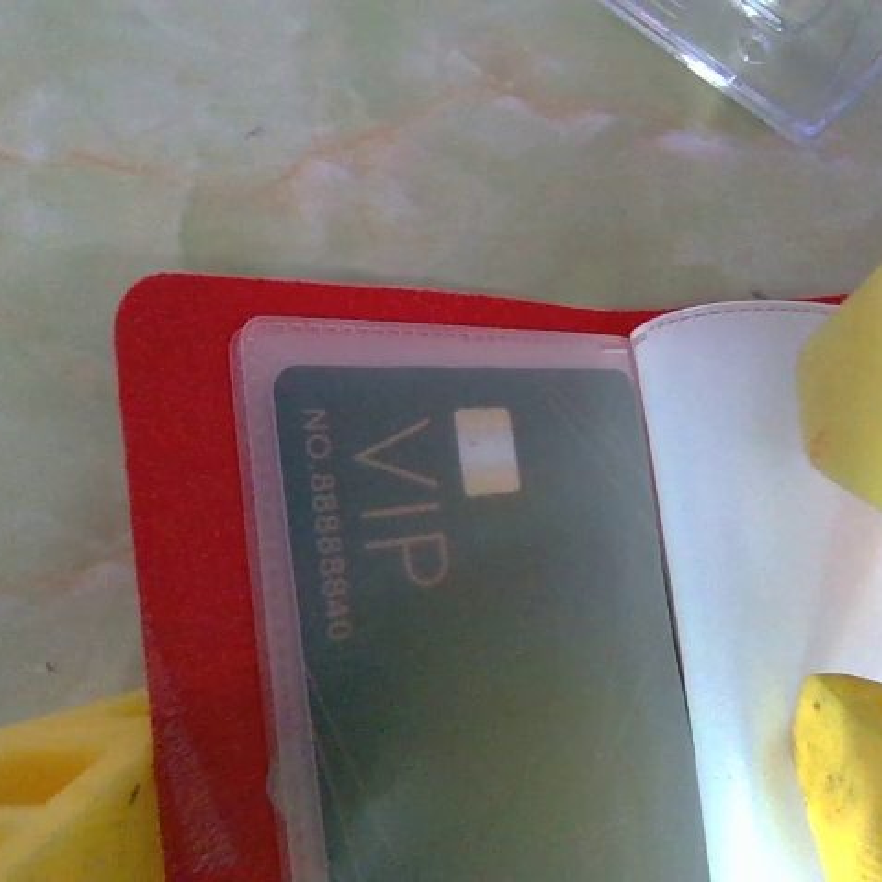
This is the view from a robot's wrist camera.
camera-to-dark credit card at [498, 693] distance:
3.4 inches
